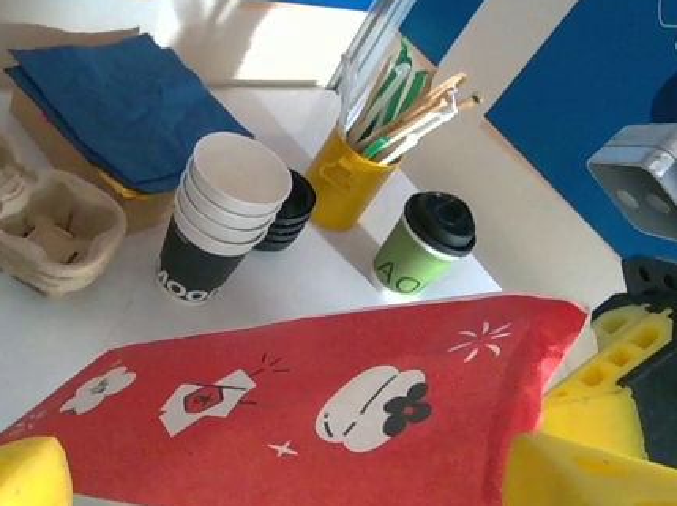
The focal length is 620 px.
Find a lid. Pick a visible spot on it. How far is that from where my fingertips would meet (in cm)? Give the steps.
Where the fingertips would meet: at (285, 467), depth ≈ 9.4 cm
Lid: at (437, 218), depth ≈ 66.9 cm
Forward = object depth - fingertip depth = 66.9 - 9.4 = 57.5 cm
Right of the fingertips ≈ 17.3 cm
Down from the fingertips ≈ -5.5 cm
Straight-line distance = √(forward² + right² + down²) = √(57.5² + 17.3² + (-5.5)²) = 60.3 cm
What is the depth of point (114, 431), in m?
0.26
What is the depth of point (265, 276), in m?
0.68
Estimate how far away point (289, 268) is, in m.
0.70
